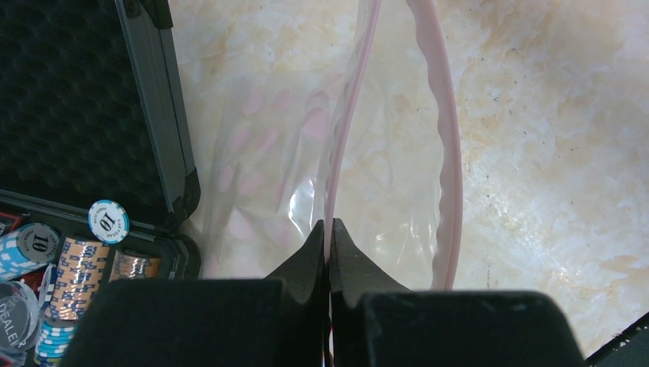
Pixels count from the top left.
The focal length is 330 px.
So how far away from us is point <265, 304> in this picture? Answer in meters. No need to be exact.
0.03
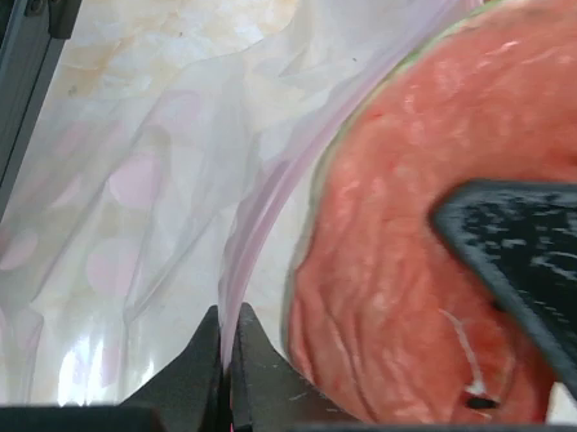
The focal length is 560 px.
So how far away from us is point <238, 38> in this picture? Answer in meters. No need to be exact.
0.41
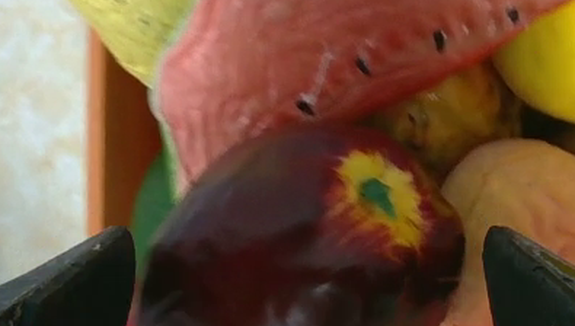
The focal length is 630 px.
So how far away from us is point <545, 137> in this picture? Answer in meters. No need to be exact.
0.20
